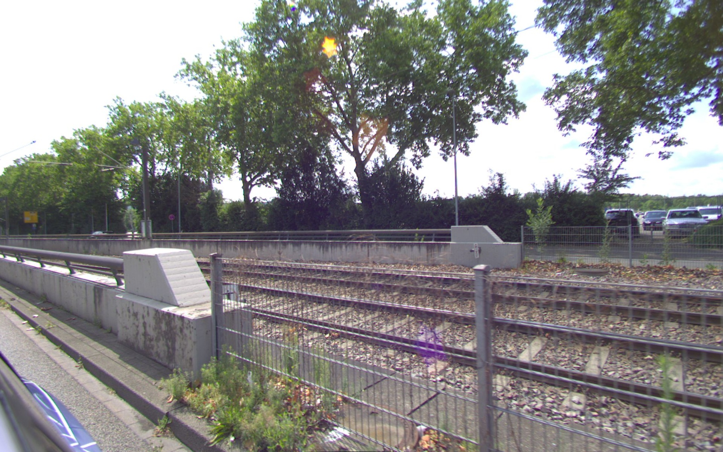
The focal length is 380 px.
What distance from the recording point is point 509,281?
9417 millimetres

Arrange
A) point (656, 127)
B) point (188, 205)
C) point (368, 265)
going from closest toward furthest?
1. point (368, 265)
2. point (656, 127)
3. point (188, 205)

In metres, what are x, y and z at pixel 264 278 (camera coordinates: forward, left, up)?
(13.09, 3.19, -1.81)

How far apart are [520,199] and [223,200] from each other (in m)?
30.7

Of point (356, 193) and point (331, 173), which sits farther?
point (331, 173)

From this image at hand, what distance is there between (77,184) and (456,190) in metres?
69.1

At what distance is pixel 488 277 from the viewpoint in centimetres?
1037

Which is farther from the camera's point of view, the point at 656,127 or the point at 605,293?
the point at 656,127

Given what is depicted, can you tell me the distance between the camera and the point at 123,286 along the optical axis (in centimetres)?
1224

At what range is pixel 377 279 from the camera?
1069 cm

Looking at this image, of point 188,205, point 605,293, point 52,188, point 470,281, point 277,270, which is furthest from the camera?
point 52,188

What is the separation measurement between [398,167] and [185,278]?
15.5 meters

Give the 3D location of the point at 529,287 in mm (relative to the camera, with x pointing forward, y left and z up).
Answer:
(8077, -3734, -1311)

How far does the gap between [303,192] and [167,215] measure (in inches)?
977

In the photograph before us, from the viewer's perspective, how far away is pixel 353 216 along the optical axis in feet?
92.8

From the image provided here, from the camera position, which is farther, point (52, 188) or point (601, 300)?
point (52, 188)

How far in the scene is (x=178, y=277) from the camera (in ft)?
45.2

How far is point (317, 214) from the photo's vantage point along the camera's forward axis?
102 feet

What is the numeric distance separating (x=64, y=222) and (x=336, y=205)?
76.3 metres

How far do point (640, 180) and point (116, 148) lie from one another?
4719 centimetres

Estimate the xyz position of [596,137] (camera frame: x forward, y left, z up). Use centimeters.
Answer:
(1954, -1251, 440)

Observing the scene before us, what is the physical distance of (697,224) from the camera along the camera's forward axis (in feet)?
60.7

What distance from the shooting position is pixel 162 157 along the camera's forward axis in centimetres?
4380
